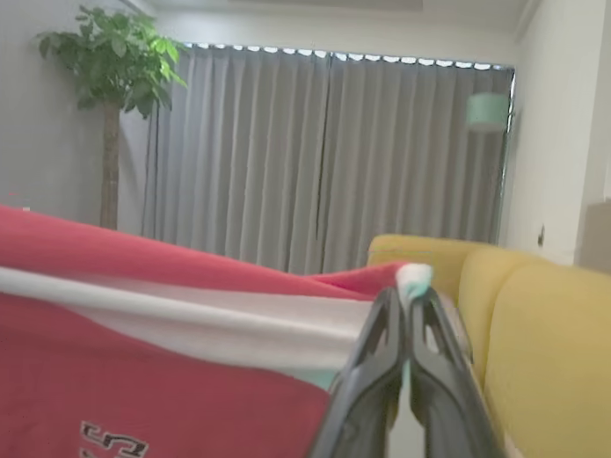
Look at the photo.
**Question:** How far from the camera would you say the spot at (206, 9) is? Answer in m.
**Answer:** Roughly 3.906 m

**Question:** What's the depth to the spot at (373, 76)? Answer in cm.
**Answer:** Roughly 359.1 cm

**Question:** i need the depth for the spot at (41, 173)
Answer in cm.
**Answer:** Roughly 312.6 cm

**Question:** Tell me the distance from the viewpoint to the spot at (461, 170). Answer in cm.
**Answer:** Roughly 339.3 cm

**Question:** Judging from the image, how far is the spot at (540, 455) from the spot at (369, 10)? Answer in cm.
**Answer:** Roughly 349.1 cm

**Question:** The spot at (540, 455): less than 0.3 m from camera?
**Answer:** No

